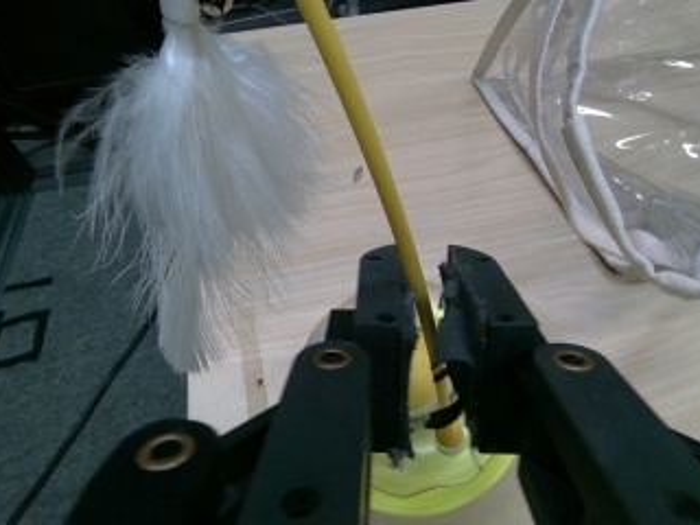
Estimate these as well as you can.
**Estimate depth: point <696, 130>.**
323 millimetres

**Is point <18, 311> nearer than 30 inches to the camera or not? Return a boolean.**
false

